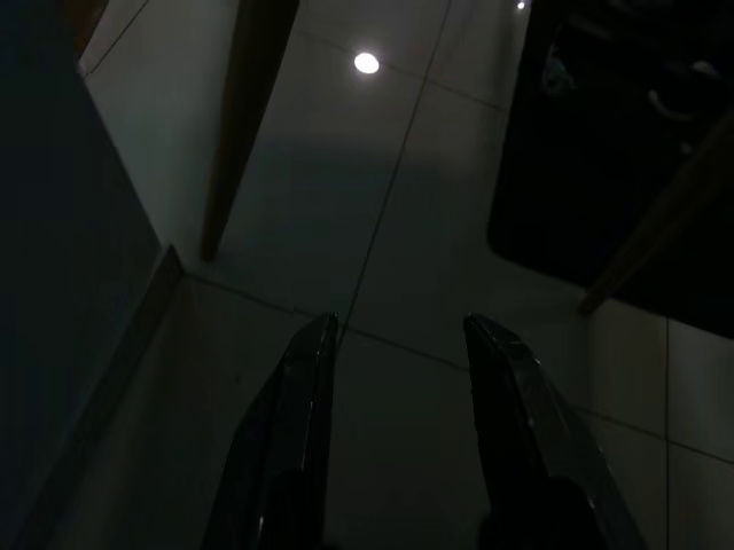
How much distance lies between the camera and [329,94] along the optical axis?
95.5 cm

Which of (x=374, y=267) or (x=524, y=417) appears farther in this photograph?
(x=374, y=267)

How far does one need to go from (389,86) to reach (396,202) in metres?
0.29

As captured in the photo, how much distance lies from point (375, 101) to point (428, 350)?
534mm

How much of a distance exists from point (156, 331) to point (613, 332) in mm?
813

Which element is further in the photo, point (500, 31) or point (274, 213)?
point (500, 31)

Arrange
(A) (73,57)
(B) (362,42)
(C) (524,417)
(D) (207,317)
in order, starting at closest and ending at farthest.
(C) (524,417) < (A) (73,57) < (D) (207,317) < (B) (362,42)

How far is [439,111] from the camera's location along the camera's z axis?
99.3cm

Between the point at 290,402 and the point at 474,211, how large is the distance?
0.88 meters

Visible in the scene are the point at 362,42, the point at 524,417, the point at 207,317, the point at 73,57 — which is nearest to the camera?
the point at 524,417

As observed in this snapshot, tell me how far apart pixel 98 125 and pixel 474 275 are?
0.65 m

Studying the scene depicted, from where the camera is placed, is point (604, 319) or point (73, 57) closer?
point (73, 57)

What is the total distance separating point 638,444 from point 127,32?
48.53 inches

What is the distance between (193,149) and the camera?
84.7cm

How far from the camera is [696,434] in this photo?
83.0 centimetres

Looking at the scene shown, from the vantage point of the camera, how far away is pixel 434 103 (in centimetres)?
99.9

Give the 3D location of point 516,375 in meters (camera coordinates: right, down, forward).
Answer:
(0.026, 0.018, 0.081)

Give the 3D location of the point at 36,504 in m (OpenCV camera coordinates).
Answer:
(-0.393, 0.274, 0.538)

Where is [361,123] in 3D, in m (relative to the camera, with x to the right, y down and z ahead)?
(-0.013, -0.309, 0.946)

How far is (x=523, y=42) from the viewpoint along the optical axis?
1.11 meters

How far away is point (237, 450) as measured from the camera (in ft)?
0.23

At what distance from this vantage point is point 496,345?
9.0cm

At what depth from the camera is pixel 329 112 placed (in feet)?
3.08
